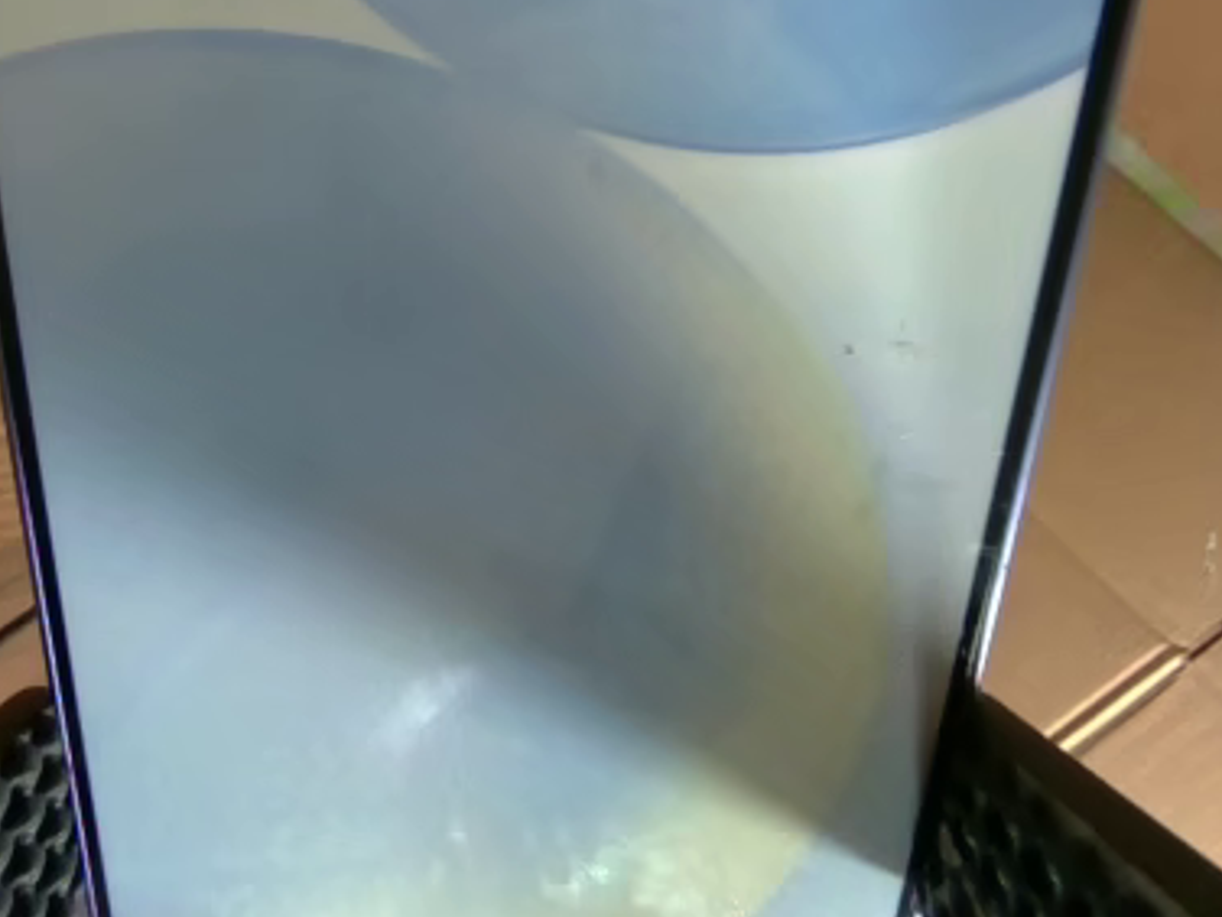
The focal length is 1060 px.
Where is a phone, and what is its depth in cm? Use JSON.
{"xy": [531, 118], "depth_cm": 6.4}
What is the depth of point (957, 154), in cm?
6.4
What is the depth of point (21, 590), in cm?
34.2
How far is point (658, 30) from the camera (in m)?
0.062
